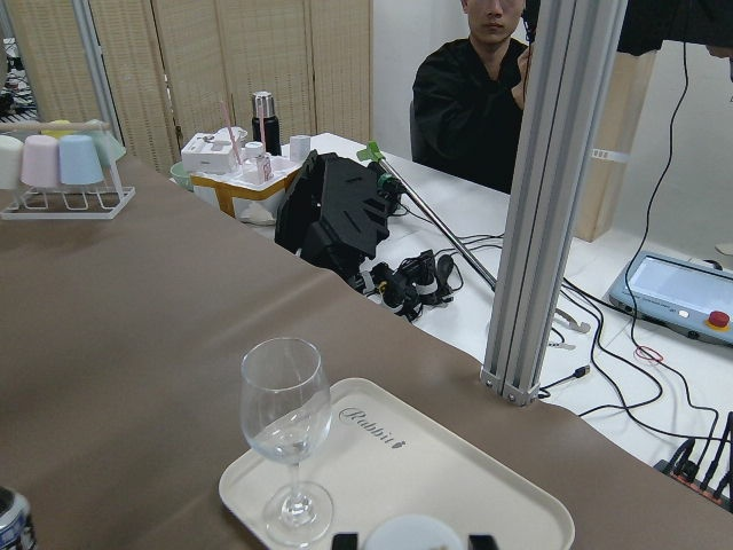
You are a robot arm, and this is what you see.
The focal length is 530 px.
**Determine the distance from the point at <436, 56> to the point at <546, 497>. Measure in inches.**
53.5in.

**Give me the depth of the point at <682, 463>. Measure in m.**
0.648m.

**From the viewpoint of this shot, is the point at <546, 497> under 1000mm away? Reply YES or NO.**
YES.

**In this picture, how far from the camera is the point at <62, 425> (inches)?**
24.4in.

